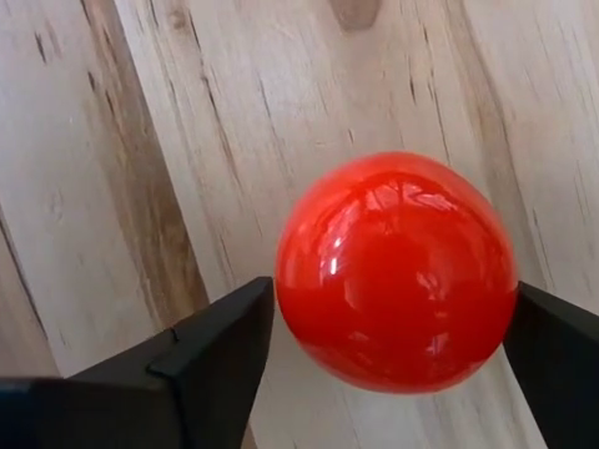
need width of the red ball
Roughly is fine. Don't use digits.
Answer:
five centimetres
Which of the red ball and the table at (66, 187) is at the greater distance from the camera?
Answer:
the table
